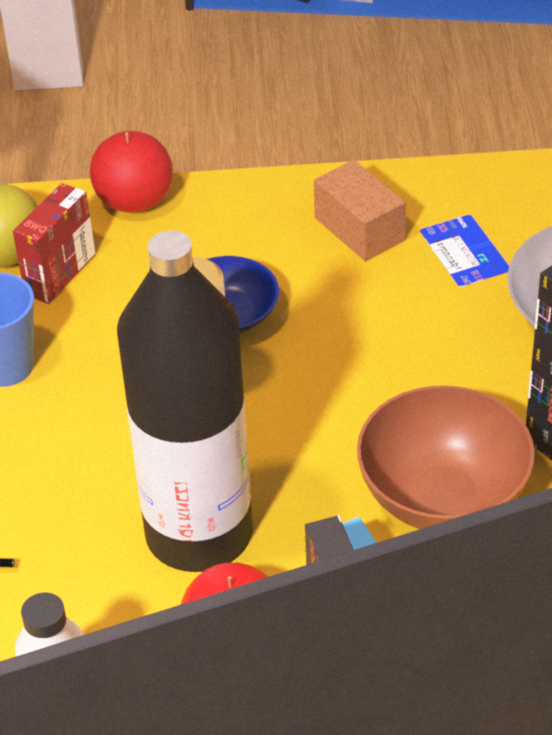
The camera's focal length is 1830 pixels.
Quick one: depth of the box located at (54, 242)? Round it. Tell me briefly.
Roughly 1.6 m from the viewpoint.
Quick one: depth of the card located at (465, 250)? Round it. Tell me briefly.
Roughly 1.7 m from the viewpoint.
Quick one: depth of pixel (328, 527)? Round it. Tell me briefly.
Roughly 1.4 m from the viewpoint.
